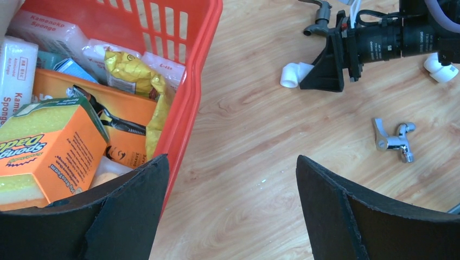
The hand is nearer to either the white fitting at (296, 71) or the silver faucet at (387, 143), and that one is the white fitting.
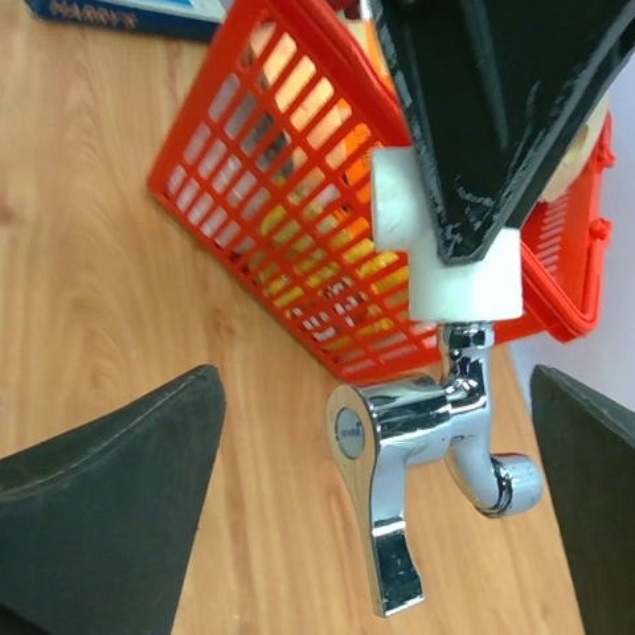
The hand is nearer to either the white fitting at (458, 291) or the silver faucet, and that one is the silver faucet.
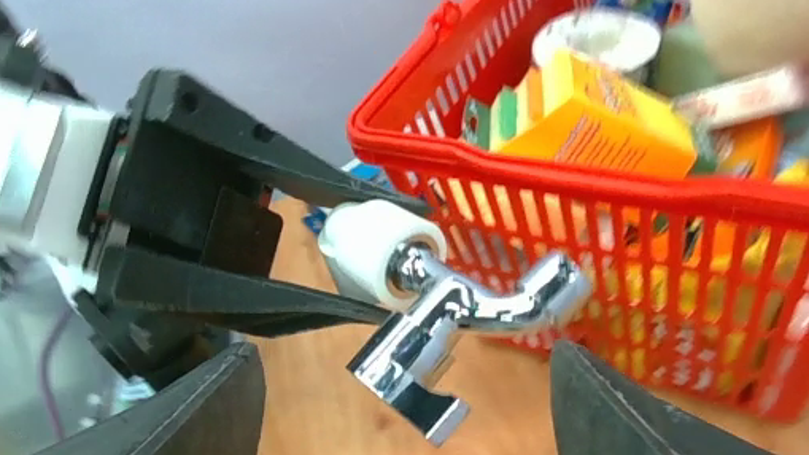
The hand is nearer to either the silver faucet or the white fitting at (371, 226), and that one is the silver faucet.
